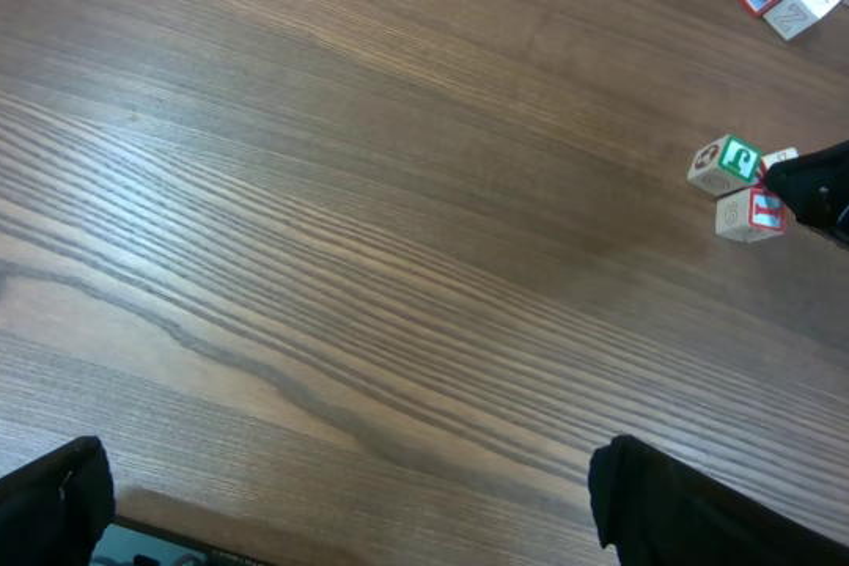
**To grab the plain cube @ column 752, row 209, do I steer left or right? Return JSON.**
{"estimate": "right"}

**To grab the green-faced cube @ column 724, row 172, do I steer left or right? Return JSON.**
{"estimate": "right"}

**Tool tip moves 0.1 m along its heading. Still short of the green-faced cube @ column 724, row 172 afterwards? Return JSON.**
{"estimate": true}

